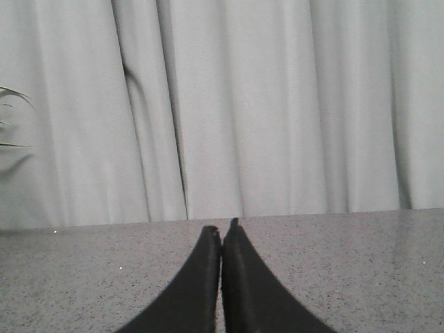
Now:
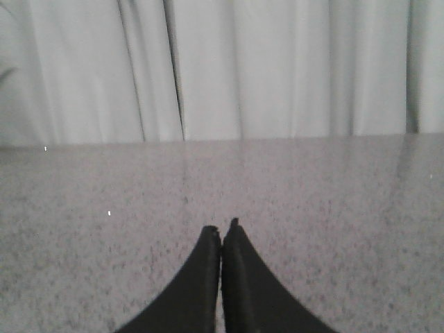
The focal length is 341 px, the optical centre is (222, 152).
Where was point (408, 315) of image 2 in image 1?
out of view
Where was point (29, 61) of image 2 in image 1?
[45, 149]
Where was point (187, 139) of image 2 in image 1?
[191, 218]
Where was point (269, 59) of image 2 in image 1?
[266, 143]
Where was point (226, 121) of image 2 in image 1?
[228, 201]
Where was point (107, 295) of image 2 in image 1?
out of view
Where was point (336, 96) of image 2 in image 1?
[331, 175]
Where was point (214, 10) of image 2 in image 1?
[215, 103]
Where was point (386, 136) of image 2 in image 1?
[381, 214]
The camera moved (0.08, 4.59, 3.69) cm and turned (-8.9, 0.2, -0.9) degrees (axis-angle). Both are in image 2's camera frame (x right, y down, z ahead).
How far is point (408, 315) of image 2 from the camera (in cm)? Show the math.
In image 1: out of view, so can't triangulate
Depth ~ 22.0 cm
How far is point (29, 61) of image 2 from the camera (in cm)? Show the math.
In image 1: (45, 149)
Lens distortion: small
Without the rotation = (45, 149) rotated by (8.9, -0.2, 0.9) degrees = (41, 93)
Parallax in y = 93 - 61 = 32 px
Pixels from centre = 93 - 152 = -59 px
Depth = (focal length * move down - pixels from centre * move ahead) / parallax = (341 * 4.59 - (-59) * 3.69) / 32 = (1565.19 - (-217.71)) / 32 = 1782.9 / 32 = 55.7 cm
